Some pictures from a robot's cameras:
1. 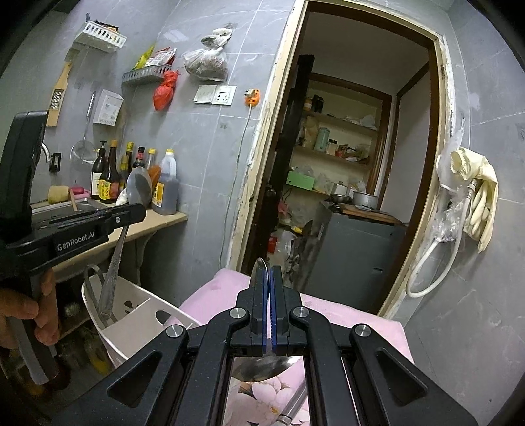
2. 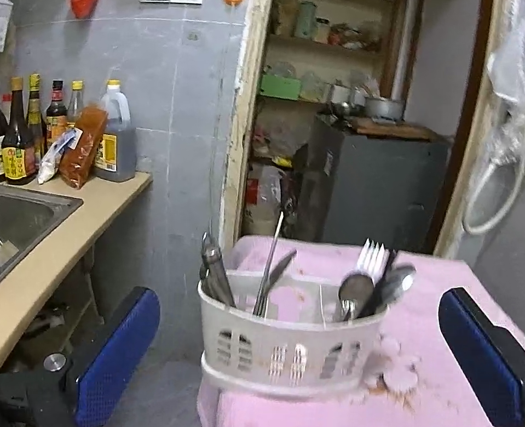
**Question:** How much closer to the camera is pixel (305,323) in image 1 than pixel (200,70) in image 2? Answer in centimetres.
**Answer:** 71.2 cm

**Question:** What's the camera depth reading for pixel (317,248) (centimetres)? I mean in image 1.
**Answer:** 113.5 cm

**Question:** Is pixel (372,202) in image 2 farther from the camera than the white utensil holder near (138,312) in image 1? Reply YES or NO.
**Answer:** YES

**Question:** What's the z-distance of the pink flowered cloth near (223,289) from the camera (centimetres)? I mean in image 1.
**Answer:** 38.3 cm

